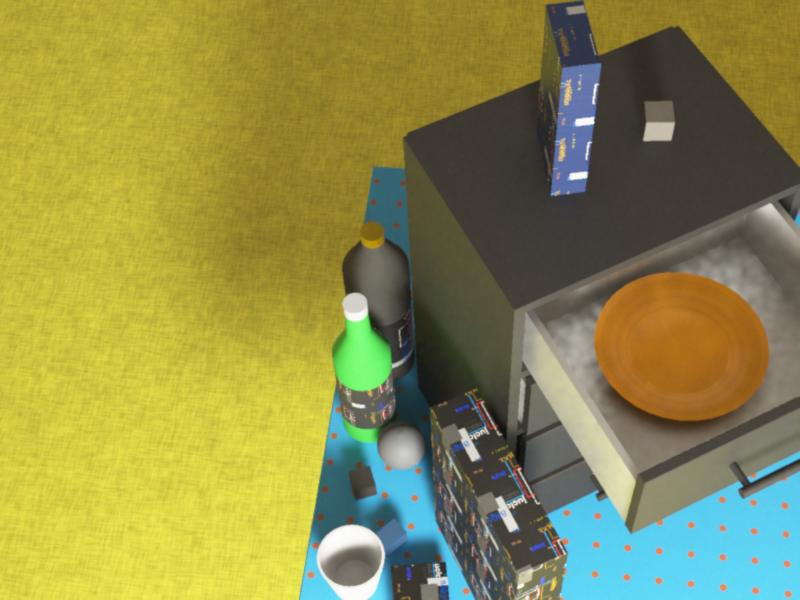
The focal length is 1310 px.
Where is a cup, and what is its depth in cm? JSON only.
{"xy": [351, 561], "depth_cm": 173.0}
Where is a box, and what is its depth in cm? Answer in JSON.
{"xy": [491, 508], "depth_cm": 141.9}
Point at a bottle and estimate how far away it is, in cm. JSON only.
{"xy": [383, 291], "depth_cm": 168.2}
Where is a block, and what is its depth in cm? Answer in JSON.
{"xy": [391, 536], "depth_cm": 172.4}
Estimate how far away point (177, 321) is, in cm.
268.3
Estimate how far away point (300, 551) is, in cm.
240.0
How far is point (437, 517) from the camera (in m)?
1.733
